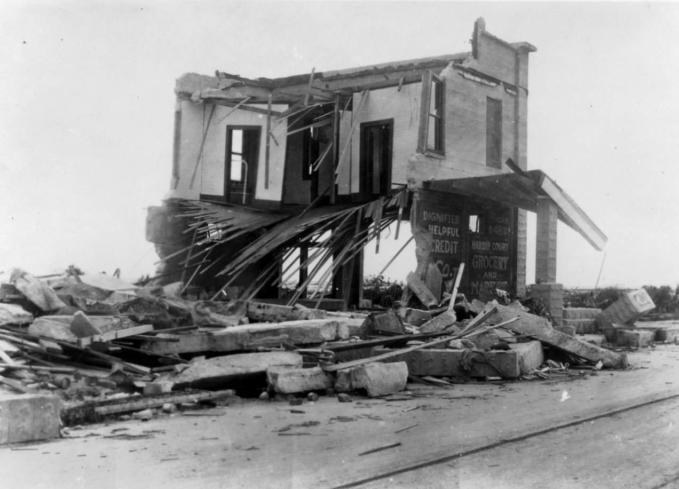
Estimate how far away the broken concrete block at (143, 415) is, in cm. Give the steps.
Edges: (132, 418), (153, 412)
Real size ≈ 21.0 cm
Apparent size = √((153 − 132)² + (418 − 412)²) = 22 px
Focal length ≈ 700 px
Distance from the camera = focal length × real size ÷ apparent size = 700 × 21.0 ÷ 22 = 668.2 cm
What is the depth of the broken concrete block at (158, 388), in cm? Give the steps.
Edges: (143, 388), (173, 386)
Real size ≈ 31.7 cm
Apparent size = √((173 − 143)² + (388 − 386)²) = 30 px
Distance from the camera = focal length × real size ÷ apparent size = 700 × 31.7 ÷ 30 = 739.7 cm
